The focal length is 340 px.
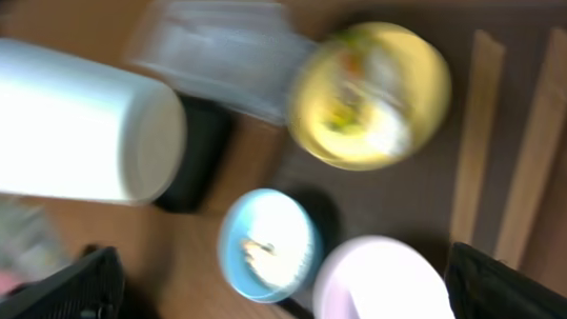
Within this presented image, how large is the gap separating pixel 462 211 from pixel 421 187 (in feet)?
0.145

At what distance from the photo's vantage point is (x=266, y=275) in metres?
0.405

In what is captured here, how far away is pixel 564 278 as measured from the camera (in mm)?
274

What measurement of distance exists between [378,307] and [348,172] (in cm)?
14.8

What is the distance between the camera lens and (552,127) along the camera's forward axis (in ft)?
1.003

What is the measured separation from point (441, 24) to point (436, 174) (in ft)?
0.602

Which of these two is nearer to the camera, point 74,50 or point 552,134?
point 552,134

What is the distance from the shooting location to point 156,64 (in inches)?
22.93

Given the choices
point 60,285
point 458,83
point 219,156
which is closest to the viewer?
point 60,285

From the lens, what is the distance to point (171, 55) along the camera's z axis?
2.147 feet

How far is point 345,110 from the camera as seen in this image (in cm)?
42.9

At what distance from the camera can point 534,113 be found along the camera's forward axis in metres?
0.319

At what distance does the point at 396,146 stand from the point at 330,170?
8.6 cm

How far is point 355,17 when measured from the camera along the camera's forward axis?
47.4 centimetres

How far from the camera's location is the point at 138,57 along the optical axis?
608mm

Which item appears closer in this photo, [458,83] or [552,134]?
[552,134]

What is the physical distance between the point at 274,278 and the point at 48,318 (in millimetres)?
349

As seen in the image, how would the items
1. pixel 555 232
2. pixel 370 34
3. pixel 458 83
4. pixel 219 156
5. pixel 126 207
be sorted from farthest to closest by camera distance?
pixel 126 207 > pixel 219 156 > pixel 370 34 > pixel 458 83 > pixel 555 232

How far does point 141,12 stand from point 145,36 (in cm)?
38.9

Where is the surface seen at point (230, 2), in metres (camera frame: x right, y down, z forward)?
(-0.076, -0.227, 0.485)

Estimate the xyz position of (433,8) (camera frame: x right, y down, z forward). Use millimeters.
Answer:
(183, -183, 411)

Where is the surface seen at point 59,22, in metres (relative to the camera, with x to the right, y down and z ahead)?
(-0.549, -0.335, 0.810)
